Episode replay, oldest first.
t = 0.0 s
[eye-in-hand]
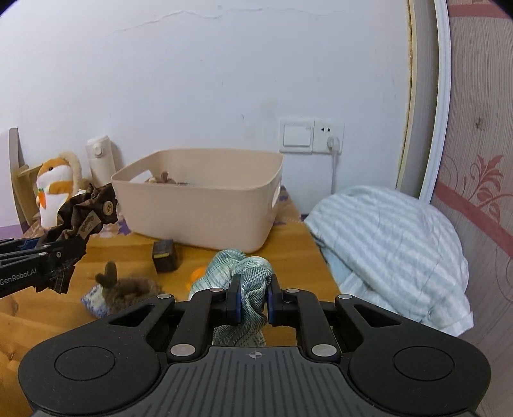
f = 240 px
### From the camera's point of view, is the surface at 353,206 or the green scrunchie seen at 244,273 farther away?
the surface at 353,206

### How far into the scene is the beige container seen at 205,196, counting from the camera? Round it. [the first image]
32 cm

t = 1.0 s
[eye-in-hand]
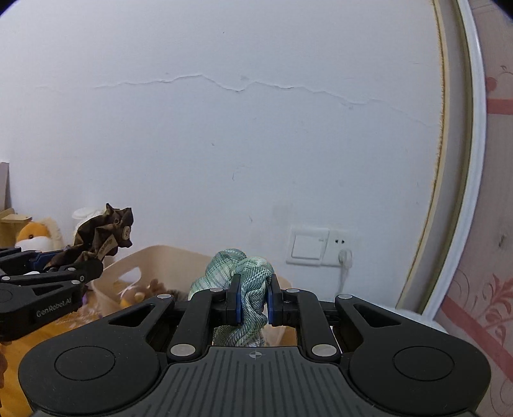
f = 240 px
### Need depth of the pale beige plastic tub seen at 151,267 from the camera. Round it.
45 cm

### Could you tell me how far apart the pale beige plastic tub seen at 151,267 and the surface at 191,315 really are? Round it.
43 cm

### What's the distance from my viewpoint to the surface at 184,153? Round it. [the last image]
44 cm

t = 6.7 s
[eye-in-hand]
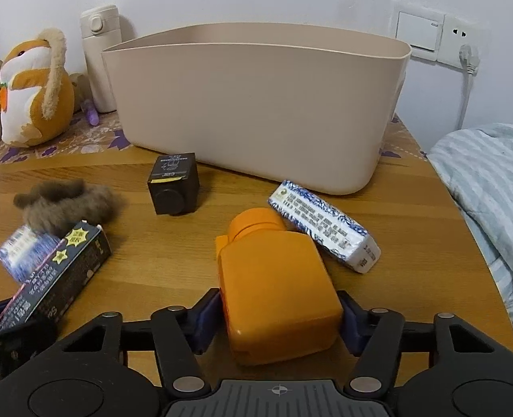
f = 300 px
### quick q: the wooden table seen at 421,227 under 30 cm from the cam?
yes

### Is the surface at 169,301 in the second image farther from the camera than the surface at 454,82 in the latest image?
no

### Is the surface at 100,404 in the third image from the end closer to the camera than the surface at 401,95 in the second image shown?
yes

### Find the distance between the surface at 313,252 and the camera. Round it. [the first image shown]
38 cm

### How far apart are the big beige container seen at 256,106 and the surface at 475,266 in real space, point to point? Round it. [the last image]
20 cm

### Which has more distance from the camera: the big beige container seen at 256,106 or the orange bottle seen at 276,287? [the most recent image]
the big beige container

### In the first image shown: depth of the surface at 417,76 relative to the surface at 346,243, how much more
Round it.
6 cm

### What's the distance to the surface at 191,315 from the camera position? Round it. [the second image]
8 cm

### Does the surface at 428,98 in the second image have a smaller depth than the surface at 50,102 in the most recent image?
no

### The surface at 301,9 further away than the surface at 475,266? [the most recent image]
yes

